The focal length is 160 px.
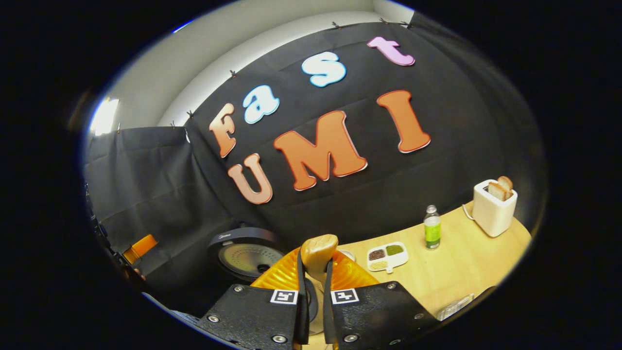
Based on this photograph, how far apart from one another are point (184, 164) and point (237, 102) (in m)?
0.629

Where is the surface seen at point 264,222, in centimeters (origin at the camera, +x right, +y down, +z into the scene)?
(-28.5, 29.5, 84.5)

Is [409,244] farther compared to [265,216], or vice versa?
[265,216]

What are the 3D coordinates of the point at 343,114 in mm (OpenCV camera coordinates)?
(126, -304, 590)

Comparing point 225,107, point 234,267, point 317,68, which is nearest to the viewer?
point 234,267

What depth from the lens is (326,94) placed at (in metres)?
0.585

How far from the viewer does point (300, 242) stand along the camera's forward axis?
0.819m

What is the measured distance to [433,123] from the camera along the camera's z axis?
47.3 centimetres

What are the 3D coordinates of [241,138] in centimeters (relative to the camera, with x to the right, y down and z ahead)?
(-39.2, -24.7, 76.2)

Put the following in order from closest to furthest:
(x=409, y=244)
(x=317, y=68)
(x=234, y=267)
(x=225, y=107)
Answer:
(x=234, y=267)
(x=409, y=244)
(x=317, y=68)
(x=225, y=107)

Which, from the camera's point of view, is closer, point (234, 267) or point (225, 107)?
point (234, 267)

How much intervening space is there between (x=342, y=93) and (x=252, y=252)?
28.64 inches

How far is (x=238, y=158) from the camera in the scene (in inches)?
31.33

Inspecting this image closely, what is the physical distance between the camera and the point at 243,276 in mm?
371

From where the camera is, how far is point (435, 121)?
1.531 feet

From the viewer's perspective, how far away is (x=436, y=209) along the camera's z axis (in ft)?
1.805

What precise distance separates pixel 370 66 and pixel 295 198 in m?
0.817

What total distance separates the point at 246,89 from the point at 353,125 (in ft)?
2.099

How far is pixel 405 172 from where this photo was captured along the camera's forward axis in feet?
1.880

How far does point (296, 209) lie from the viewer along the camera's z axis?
0.772 m

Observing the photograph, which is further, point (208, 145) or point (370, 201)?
point (208, 145)

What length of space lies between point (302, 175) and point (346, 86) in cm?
50.4

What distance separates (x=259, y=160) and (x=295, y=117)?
0.305 metres
